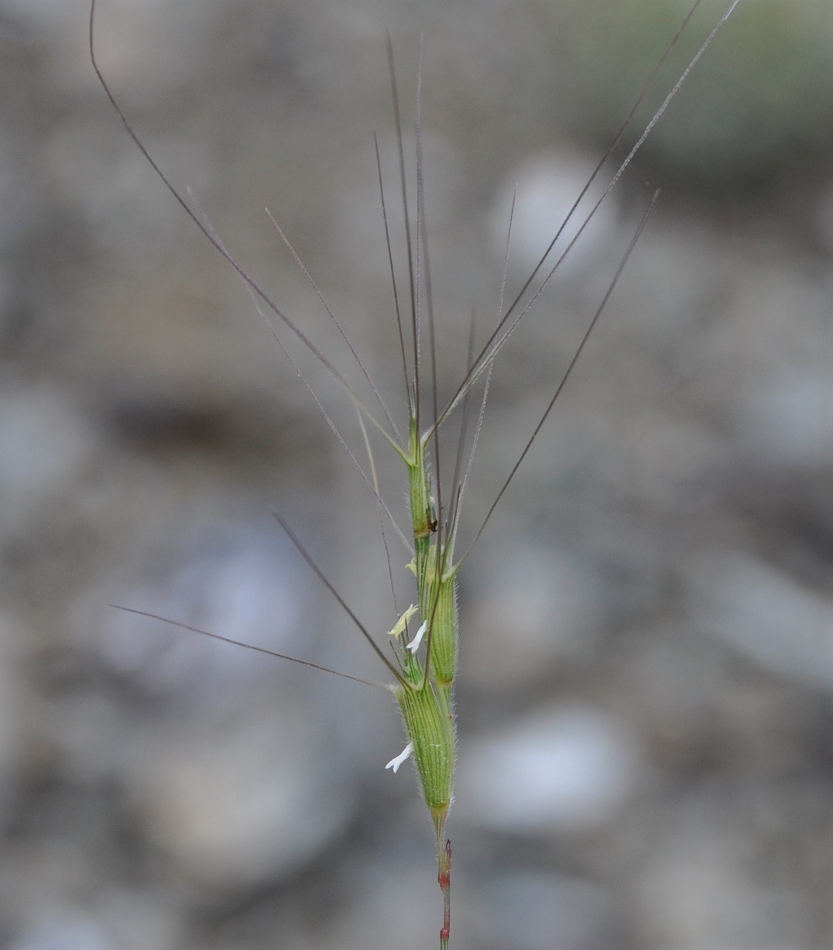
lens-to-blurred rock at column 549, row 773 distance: 173 millimeters
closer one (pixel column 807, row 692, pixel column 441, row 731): Pixel column 441, row 731
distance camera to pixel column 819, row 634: 179 millimeters
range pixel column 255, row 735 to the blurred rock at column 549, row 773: 38 millimeters
